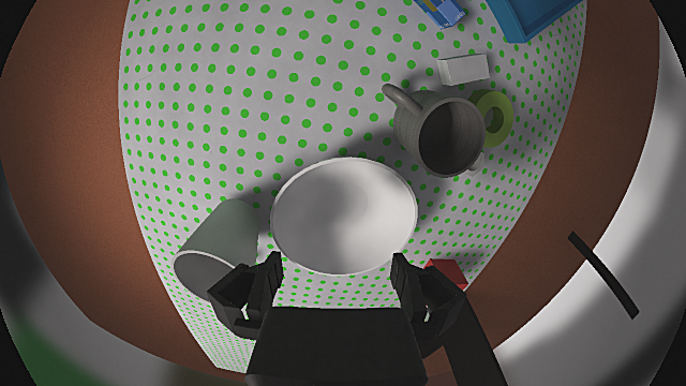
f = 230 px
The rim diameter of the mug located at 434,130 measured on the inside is 0.07 m.
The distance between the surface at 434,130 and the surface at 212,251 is 0.24 m.
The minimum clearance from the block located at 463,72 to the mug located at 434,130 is 0.01 m.
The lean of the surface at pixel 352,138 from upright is 90°.
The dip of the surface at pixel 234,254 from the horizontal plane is 83°.
